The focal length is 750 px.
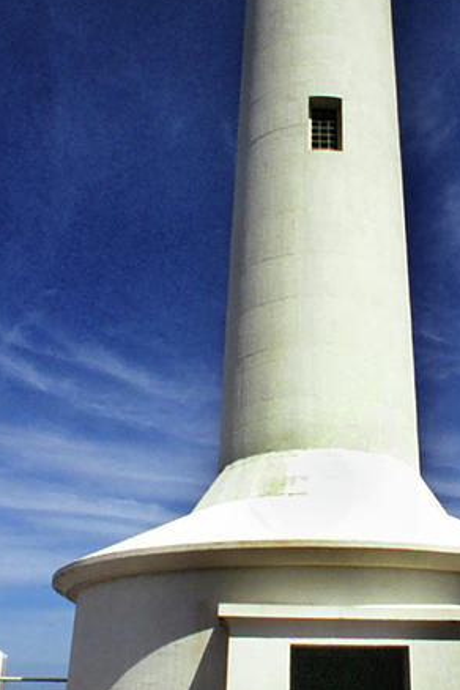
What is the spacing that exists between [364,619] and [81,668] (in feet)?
14.5

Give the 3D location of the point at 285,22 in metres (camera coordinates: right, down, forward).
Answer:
(1.11, -6.10, 14.62)

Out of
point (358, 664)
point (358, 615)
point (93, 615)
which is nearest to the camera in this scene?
point (358, 615)

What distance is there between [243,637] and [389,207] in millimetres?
8297

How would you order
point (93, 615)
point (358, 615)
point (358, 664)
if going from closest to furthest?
point (358, 615) → point (93, 615) → point (358, 664)

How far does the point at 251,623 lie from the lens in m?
8.41

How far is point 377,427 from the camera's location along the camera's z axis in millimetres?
11748

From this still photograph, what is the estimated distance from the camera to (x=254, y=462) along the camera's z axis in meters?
11.7

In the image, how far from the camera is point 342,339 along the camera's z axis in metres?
12.2

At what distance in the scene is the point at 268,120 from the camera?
1402 centimetres

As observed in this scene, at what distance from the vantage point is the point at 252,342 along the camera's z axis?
12.7 m

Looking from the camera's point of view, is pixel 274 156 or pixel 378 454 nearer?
pixel 378 454

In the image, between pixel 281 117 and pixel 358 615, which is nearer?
pixel 358 615

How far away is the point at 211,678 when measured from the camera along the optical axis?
891 cm

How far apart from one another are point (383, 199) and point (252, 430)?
489cm

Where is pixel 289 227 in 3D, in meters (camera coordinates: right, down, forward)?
(1.05, -1.99, 12.96)

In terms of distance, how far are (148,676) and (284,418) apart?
4.30m

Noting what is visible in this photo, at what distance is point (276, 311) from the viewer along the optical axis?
12579 mm

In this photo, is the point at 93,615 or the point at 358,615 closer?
the point at 358,615

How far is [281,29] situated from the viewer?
1463cm

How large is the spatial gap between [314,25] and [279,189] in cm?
352

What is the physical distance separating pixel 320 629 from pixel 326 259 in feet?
20.7

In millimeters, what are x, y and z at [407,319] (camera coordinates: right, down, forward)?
(3173, -448, 13174)
